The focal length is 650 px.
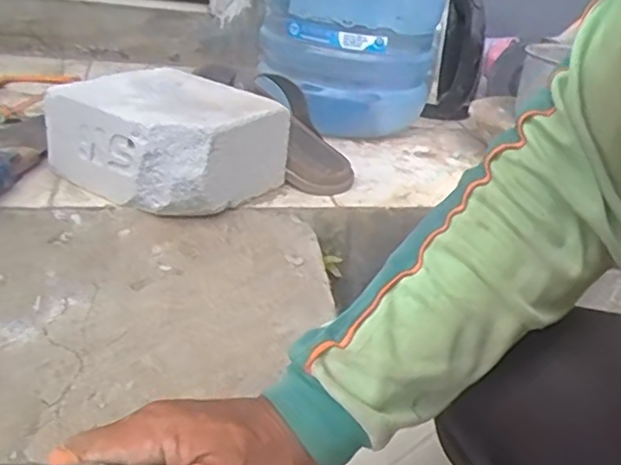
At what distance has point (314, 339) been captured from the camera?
370mm

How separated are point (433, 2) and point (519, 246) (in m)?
0.664

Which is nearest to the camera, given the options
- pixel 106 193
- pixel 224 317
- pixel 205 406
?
pixel 205 406

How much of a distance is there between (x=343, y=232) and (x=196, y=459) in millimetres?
472

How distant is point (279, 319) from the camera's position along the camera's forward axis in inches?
24.65

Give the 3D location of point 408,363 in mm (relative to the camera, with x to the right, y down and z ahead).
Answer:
(53, 71, 351)

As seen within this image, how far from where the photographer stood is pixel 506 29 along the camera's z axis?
1.285m

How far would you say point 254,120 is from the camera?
0.691 m

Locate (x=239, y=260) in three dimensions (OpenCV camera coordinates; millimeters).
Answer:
(-71, 28, 666)

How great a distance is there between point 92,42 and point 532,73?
74.3 centimetres

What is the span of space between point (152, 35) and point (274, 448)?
1011 mm

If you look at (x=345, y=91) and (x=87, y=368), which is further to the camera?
(x=345, y=91)

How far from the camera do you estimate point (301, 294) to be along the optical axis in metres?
0.651

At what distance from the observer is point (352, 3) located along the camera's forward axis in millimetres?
882

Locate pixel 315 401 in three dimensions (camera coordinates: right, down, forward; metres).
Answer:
(0.003, 0.091, 0.350)

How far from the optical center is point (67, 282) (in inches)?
24.08

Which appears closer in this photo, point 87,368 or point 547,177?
point 547,177

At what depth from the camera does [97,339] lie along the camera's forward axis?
0.573 meters

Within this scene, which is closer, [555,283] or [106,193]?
[555,283]

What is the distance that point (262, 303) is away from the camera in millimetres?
633

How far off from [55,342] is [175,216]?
0.176m

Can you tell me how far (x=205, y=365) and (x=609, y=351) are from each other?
32.8 cm

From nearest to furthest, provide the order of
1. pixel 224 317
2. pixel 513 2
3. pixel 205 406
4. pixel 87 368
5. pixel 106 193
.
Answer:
pixel 205 406, pixel 87 368, pixel 224 317, pixel 106 193, pixel 513 2
